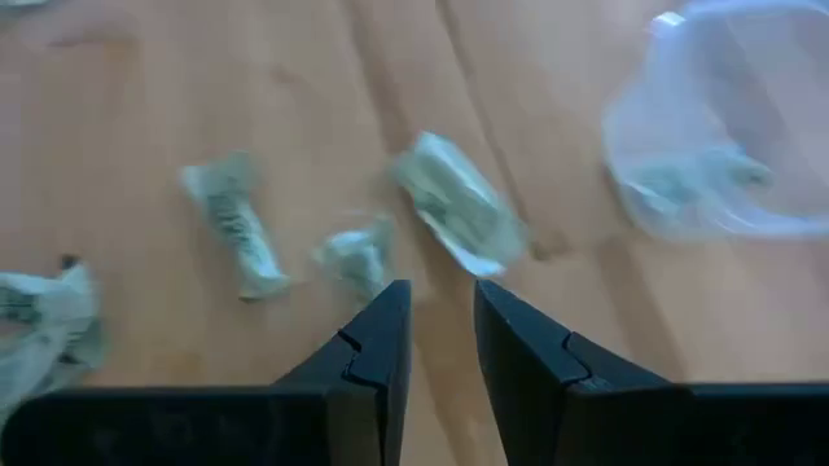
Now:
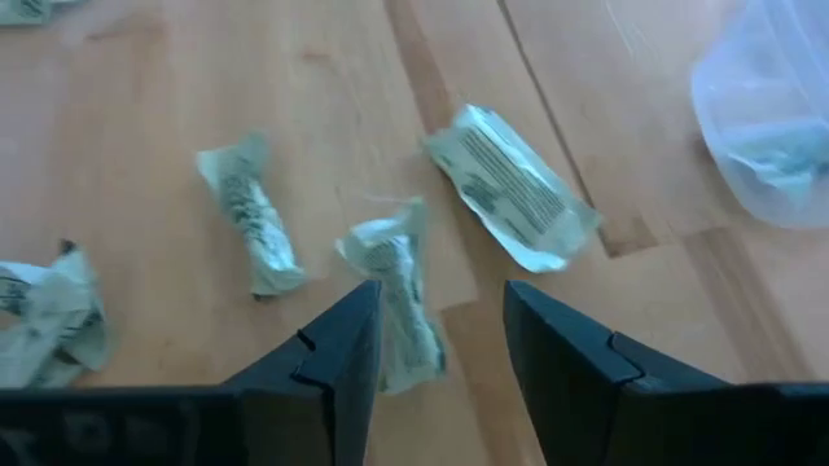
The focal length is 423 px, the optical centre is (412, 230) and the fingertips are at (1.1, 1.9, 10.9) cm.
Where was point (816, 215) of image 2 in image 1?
[685, 230]
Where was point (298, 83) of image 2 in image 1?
[271, 102]
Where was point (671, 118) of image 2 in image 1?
[587, 148]
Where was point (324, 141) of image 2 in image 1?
[298, 159]
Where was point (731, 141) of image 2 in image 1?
[629, 171]
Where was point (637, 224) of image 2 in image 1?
[558, 235]
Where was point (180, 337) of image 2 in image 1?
[176, 337]
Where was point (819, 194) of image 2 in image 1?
[687, 214]
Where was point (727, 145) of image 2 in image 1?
[626, 175]
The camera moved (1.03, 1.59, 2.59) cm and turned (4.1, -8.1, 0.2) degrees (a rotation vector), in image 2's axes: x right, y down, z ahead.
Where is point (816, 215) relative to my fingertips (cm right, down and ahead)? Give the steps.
In image 1: (685, 230)
Lens distortion: small
With the camera's turn undone = (685, 230) rotated by (-4.1, 8.1, -0.2) degrees = (780, 261)
Shift in y = 261 - 215 = 46 px
Pixels from centre = 261 - 230 = 31 px
Depth = (focal length × move down - pixels from centre × move ahead) / shift = (423 × 1.59 - 31 × 2.59) / 46 = (672.57 - 80.29) / 46 = 592.28 / 46 = 12.9 cm
Right of the camera ≈ 12.5 cm
Down from the camera ≈ -0.5 cm
From the fingertips = (right, down, depth) - fingertips = (12.5, -0.5, 12.9) - (1.1, 1.9, 10.9) = (11.4, -2.4, 2.0) cm
Is that point where the fingertips would close? no
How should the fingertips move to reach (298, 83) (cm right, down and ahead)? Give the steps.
In image 1: (271, 102)
Lens distortion: small
With the camera's turn undone = (271, 102) rotated by (-4.1, 8.1, -0.2) degrees = (336, 139)
Shift in y = 139 - 83 = 56 px
Pixels from centre = 139 - 230 = -91 px
Depth = (focal length × move down - pixels from centre × move ahead) / shift = (423 × 1.59 - (-91) × 2.59) / 56 = (672.57 - (-235.69)) / 56 = 908.26 / 56 = 16.2 cm
Right of the camera = (x - centre x) × depth / focal length = (298 - 412) × 16.2 / 423 = -4.4 cm
Down from the camera = (y - centre y) × depth / focal length = (83 - 230) × 16.2 / 423 = -5.6 cm
From the fingertips = (right, down, depth) - fingertips = (-4.4, -5.6, 16.2) - (1.1, 1.9, 10.9) = (-5.5, -7.5, 5.3) cm
Is that point where the fingertips would close? no
